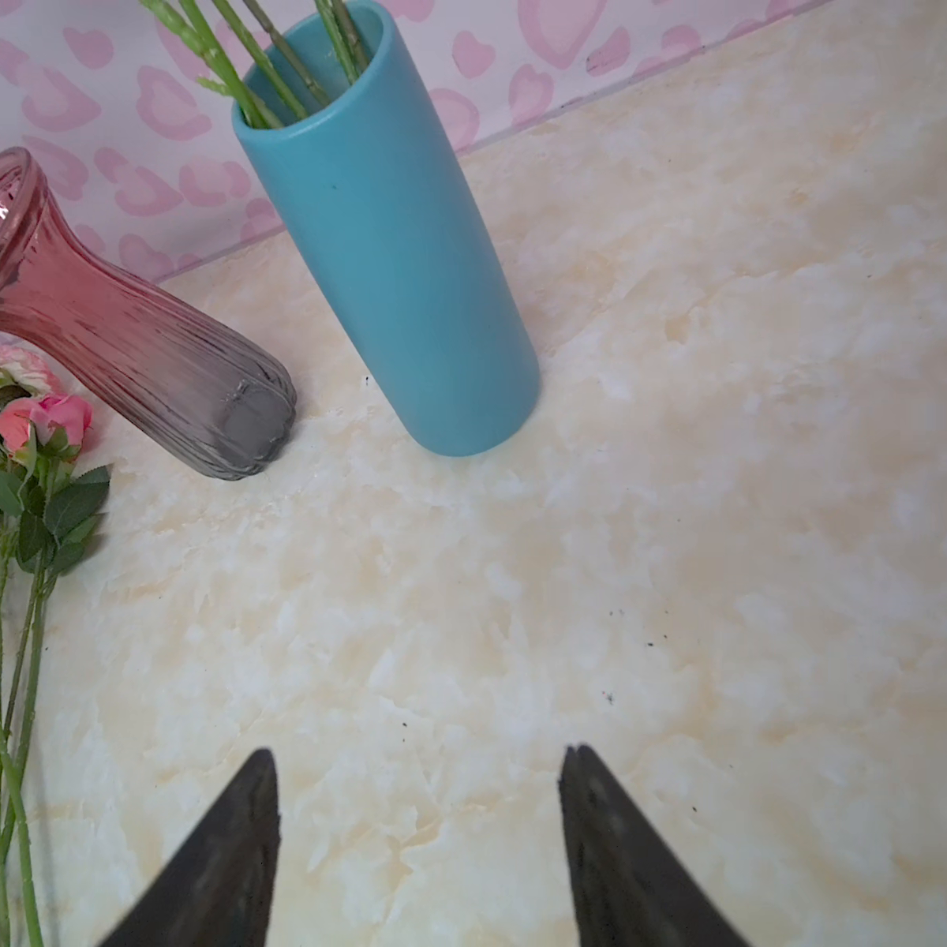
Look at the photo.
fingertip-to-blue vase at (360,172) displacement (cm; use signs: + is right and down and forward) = [-1.8, -9.3, 15.9]
